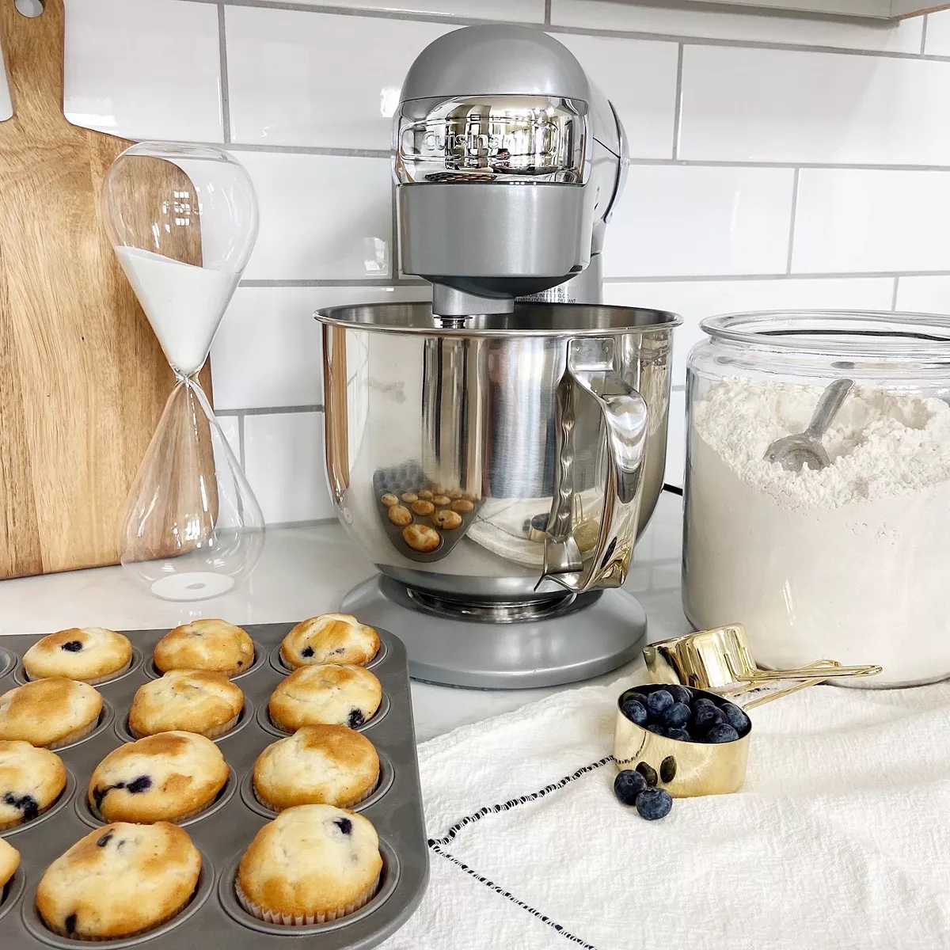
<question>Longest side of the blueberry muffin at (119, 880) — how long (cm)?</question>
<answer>7.1 centimetres</answer>
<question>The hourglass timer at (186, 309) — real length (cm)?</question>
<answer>27.8 centimetres</answer>
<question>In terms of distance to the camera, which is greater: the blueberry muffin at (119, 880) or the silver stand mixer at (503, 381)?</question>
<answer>the silver stand mixer</answer>
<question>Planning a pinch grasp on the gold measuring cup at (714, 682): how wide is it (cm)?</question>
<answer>8.6 centimetres</answer>
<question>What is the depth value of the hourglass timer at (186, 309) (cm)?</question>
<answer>82.8 centimetres</answer>
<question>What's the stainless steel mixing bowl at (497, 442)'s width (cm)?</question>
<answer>18.3 centimetres</answer>
